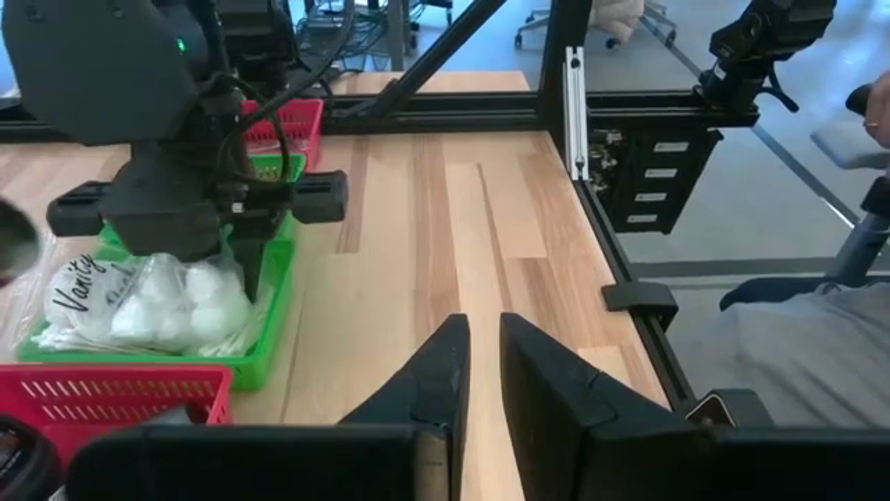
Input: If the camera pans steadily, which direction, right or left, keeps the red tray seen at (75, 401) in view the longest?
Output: left
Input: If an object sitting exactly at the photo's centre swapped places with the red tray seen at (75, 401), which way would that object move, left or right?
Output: left
